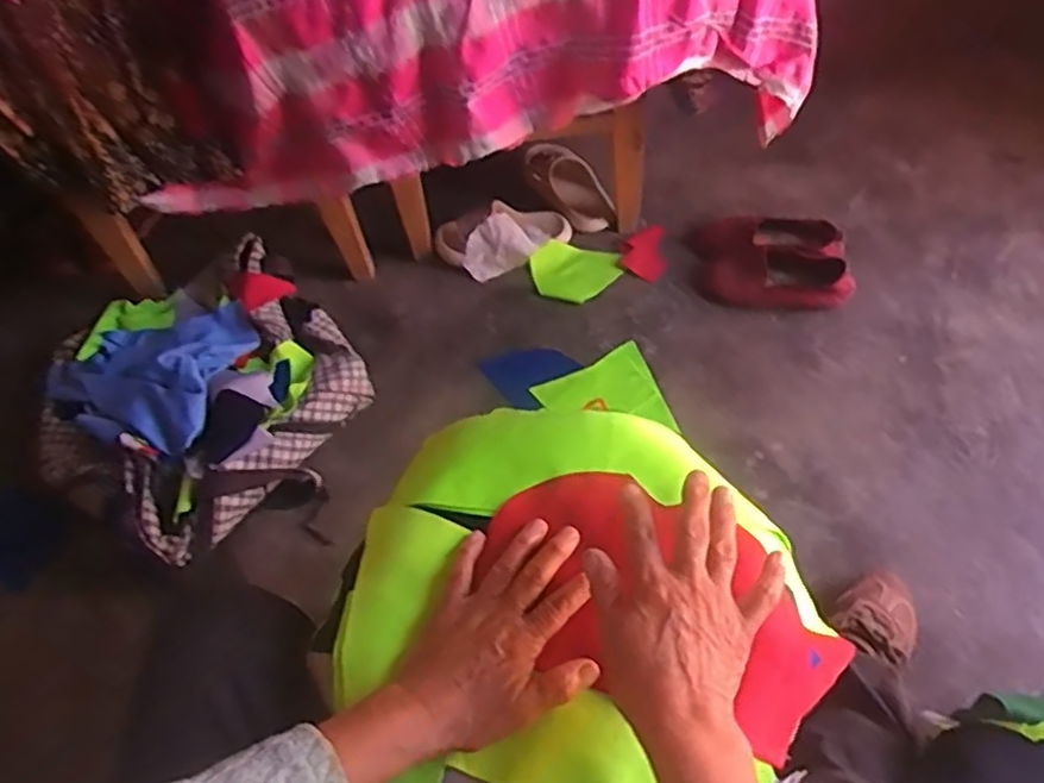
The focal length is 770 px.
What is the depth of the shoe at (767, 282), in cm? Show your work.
Edge pixels: (697, 278), (854, 279)
True span parallel to the image plane ≈ 25.0 cm
Span in the image = √((854 - 697)² + (279 - 278)²) = 157 px
Depth = focal length · true span / span in the image = 770 · 25.0 / 157 = 122.6 cm
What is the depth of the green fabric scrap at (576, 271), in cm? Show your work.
Edge pixels: (531, 255), (622, 275)
True span parallel to the image plane ≈ 15.8 cm
Span in the image = √((622 - 531)² + (275 - 255)²) = 93 px
Depth = focal length · true span / span in the image = 770 · 15.8 / 93 = 130.8 cm
